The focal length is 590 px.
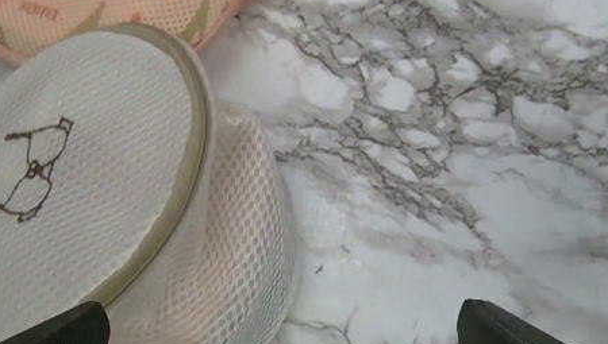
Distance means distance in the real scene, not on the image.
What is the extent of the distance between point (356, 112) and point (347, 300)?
115 millimetres

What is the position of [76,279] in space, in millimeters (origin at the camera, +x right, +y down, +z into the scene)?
(-87, 41, 221)

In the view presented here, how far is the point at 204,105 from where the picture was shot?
0.253 metres

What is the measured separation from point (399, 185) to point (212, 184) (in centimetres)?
13.0

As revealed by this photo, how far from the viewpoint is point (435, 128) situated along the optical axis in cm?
36.2

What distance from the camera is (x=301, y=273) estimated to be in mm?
348

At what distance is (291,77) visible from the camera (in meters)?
0.372

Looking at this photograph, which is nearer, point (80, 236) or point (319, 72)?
point (80, 236)

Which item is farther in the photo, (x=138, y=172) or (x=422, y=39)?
(x=422, y=39)

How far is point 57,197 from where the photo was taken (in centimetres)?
25.0

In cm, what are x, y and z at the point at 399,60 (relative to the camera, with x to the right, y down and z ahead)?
(5.9, -6.8, 37.1)

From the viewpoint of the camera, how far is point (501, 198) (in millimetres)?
352

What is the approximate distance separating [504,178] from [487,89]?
0.184 feet

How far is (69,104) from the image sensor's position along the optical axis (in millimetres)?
277

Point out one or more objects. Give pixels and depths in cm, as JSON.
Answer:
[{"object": "laundry bag", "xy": [70, 198], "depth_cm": 24.7}]

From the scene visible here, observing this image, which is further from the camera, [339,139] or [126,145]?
[339,139]

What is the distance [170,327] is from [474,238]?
18.8 centimetres

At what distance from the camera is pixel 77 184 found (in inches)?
9.85
